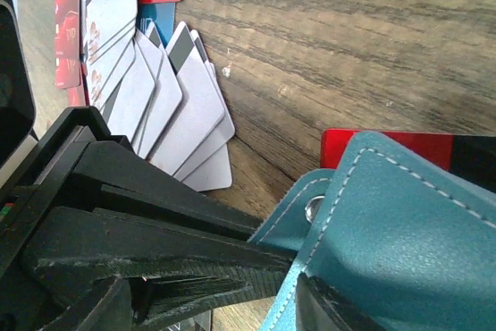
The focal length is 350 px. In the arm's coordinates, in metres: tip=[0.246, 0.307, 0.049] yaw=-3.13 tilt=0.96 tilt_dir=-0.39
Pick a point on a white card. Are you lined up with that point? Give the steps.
White card: at (224, 131)
Going straight down, the gripper lands at: (252, 283)
Error right in the image: about -0.041 m
Error up in the image: about 0.045 m
Image right, in the arm's axes = (cos(yaw), sin(yaw)) = (cos(-3.13), sin(-3.13)) = (-1.000, -0.012)
Image up, in the arm's axes = (-sin(yaw), cos(yaw)) = (0.012, -1.000)
Move = error right * image right + error up * image up = -0.041 * (-1.000, -0.012) + 0.045 * (0.012, -1.000) = (0.042, -0.045) m
Goal = tip + move = (0.246, 0.307) + (0.042, -0.045) = (0.288, 0.262) m
Length of the move = sqrt(0.042^2 + (-0.045)^2) = 0.062 m
Lined up (within 0.02 m)? 0.062 >= 0.02, so no
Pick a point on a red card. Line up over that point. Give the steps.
Red card: at (68, 21)
Going straight down, the gripper lands at: (252, 283)
Error right in the image: about -0.247 m
Error up in the image: about 0.140 m
Image right, in the arm's axes = (cos(yaw), sin(yaw)) = (cos(-3.13), sin(-3.13)) = (-1.000, -0.012)
Image up, in the arm's axes = (-sin(yaw), cos(yaw)) = (0.012, -1.000)
Move = error right * image right + error up * image up = -0.247 * (-1.000, -0.012) + 0.140 * (0.012, -1.000) = (0.249, -0.137) m
Goal = tip + move = (0.246, 0.307) + (0.249, -0.137) = (0.495, 0.170) m
Length of the move = sqrt(0.249^2 + (-0.137)^2) = 0.284 m
Lined up before the move (within 0.02 m)? 0.284 >= 0.02, so no
